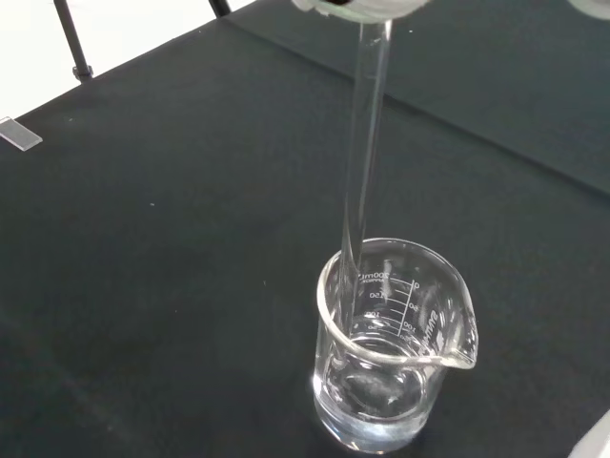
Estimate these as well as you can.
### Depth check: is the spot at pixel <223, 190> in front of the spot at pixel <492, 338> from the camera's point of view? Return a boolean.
false

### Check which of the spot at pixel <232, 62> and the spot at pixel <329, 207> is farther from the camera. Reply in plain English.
For the spot at pixel <232, 62> versus the spot at pixel <329, 207>, the deeper object is the spot at pixel <232, 62>.

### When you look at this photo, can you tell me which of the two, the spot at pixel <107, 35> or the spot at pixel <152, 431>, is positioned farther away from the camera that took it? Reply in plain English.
When the spot at pixel <107, 35> and the spot at pixel <152, 431> are compared by camera distance, the farther is the spot at pixel <107, 35>.

